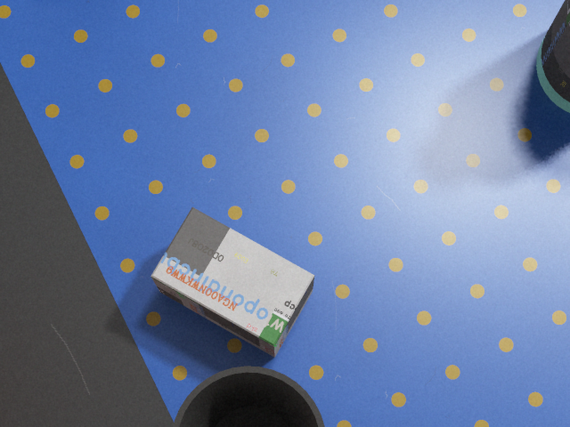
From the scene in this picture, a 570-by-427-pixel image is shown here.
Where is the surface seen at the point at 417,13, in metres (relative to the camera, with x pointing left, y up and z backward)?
(-0.074, 0.112, -0.758)

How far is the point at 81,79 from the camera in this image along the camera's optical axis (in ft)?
2.461

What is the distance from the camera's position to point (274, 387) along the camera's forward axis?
659 millimetres

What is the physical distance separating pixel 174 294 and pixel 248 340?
1.83 inches

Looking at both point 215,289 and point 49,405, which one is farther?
point 49,405

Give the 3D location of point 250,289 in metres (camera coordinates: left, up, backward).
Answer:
(0.017, -0.038, -0.670)

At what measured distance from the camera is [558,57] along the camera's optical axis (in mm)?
701

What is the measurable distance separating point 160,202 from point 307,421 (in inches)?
6.06

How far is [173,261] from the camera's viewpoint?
67.3cm

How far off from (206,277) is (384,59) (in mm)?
171

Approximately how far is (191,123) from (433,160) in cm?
13.4

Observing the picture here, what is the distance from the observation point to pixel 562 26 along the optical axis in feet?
2.236

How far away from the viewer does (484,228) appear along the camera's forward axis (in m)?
0.733

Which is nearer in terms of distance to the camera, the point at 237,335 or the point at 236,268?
the point at 236,268

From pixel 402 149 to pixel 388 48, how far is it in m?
0.058

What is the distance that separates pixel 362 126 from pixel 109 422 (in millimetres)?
210

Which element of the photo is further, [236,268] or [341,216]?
[341,216]

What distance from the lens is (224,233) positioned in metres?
0.676

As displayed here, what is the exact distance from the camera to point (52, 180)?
0.739 m

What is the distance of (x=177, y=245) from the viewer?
0.675 metres

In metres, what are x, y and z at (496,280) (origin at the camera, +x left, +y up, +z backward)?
(-0.113, -0.036, -0.727)
